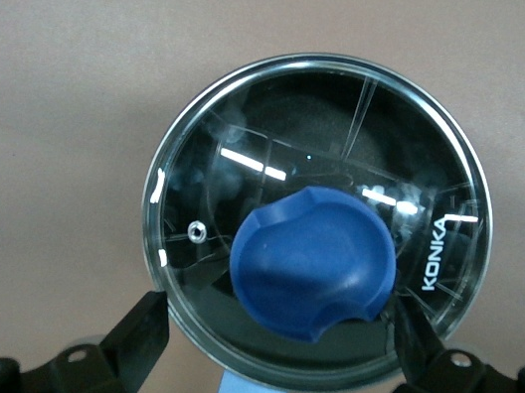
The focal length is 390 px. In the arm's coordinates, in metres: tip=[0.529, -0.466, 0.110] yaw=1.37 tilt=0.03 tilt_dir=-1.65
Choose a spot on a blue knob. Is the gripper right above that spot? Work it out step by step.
Blue knob: pixel (312, 261)
Where the gripper would land: (297, 243)
Error right in the image ≈ 0.014 m
Error up in the image ≈ 0.032 m, after correcting for the viewing angle (in raw pixels, the point is below the landing spot)
Image right, in the arm's axes = (cos(yaw), sin(yaw)) = (cos(1.37), sin(1.37)) = (0.199, 0.980)
Image up, in the arm's axes = (-sin(yaw), cos(yaw)) = (-0.980, 0.199)
Move = error right · image right + error up · image up = 0.014 · (0.199, 0.980) + 0.032 · (-0.980, 0.199) = (-0.029, 0.020) m
Target = tip + move = (0.529, -0.466) + (-0.029, 0.020) = (0.500, -0.446) m
Distance to move = √((-0.029)² + 0.020²) = 0.035 m
Lined up (within 0.02 m)? 0.035 ≥ 0.02, so no
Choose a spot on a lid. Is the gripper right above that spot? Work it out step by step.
Lid: pixel (318, 215)
Where the gripper would land: (297, 243)
Error right in the image ≈ 0.017 m
Error up in the image ≈ 0.049 m
Image right, in the arm's axes = (cos(yaw), sin(yaw)) = (cos(1.37), sin(1.37)) = (0.199, 0.980)
Image up, in the arm's axes = (-sin(yaw), cos(yaw)) = (-0.980, 0.199)
Move = error right · image right + error up · image up = 0.017 · (0.199, 0.980) + 0.049 · (-0.980, 0.199) = (-0.045, 0.026) m
Target = tip + move = (0.529, -0.466) + (-0.045, 0.026) = (0.484, -0.440) m
Distance to move = √((-0.045)² + 0.026²) = 0.052 m
Lined up (within 0.02 m)? 0.052 ≥ 0.02, so no
